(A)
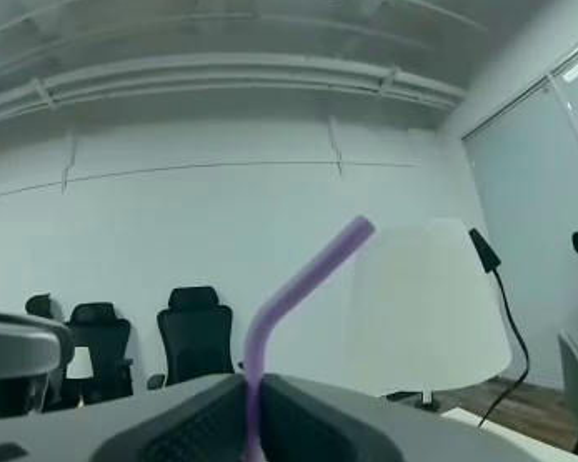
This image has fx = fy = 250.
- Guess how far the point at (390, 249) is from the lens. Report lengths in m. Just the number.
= 0.27
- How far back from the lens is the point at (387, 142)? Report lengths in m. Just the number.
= 2.54
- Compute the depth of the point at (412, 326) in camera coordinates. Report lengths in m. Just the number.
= 0.23
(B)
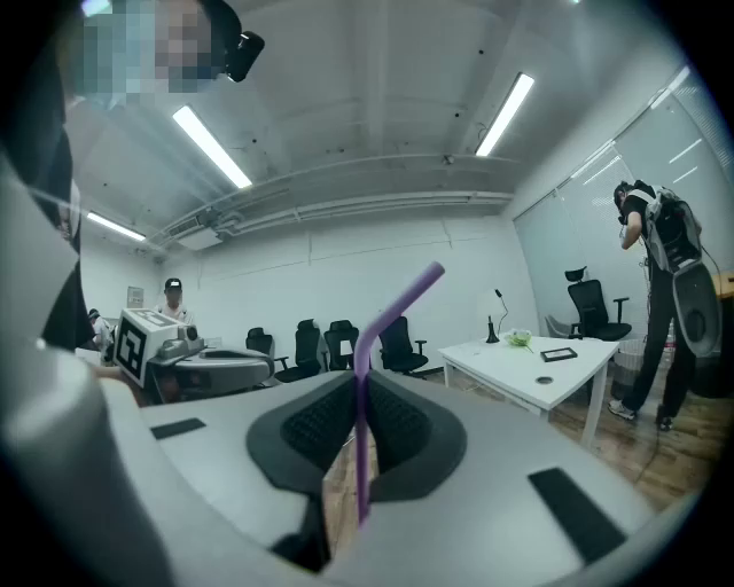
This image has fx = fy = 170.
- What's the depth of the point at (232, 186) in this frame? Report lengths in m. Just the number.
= 2.27
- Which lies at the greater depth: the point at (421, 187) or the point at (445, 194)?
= point at (421, 187)
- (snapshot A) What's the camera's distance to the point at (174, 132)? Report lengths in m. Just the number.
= 2.08
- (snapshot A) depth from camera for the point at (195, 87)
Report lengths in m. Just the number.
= 1.83
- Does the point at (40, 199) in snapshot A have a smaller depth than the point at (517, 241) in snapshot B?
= yes
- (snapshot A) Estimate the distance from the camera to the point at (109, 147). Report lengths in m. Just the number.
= 1.91
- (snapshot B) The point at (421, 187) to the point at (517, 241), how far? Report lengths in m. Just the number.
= 2.13
